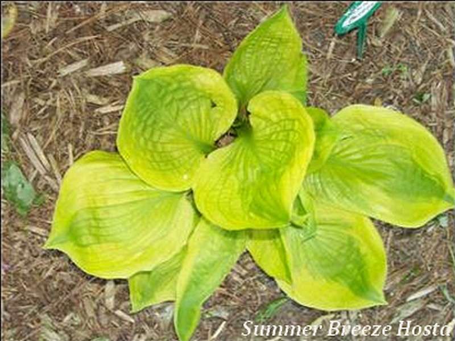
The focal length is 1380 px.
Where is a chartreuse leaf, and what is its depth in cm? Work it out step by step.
Pixel: (116, 218)
Opposite edges: (57, 200), (186, 240)
Size in the image = sqrt((186 - 57)^2 + (240 - 200)^2) = 135 px
Actual size ≈ 13.1 cm
Distance = focal length * actual size / size in the image = 1380 * 13.1 / 135 = 133.9 cm
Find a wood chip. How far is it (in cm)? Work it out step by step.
Pixel: (143, 17)
Opposite edges: (106, 28), (170, 13)
Size in the image = sqrt((170 - 106)^2 + (28 - 13)^2) = 66 px
Actual size ≈ 7.0 cm
Distance = focal length * actual size / size in the image = 1380 * 7.0 / 66 = 146.4 cm
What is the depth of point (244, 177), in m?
1.312
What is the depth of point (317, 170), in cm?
135.4
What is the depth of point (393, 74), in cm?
146.0
